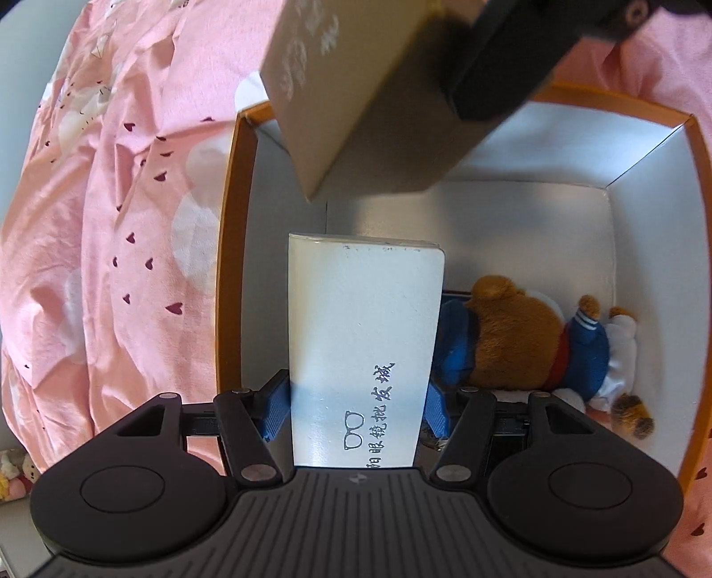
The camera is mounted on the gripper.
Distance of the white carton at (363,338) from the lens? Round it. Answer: 4 inches.
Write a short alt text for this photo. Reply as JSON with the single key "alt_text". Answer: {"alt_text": "A gripper holding a white case with Chinese writing above an open box with plush toys inside"}
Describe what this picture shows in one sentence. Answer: A black gripper with blue pads holds a white case printed with glasses and Chinese characters over an open, orange-rimmed box containing plush toys, set on pink fabric with dark hearts.
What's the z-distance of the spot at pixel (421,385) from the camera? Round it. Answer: 4 inches.
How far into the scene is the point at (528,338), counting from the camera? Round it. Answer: 5 inches.
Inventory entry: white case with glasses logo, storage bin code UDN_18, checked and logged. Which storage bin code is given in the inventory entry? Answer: The storage bin code is UDN_18.
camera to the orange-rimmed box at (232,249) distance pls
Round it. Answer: 5 inches.
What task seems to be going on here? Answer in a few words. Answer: Moving a case into or out of a box
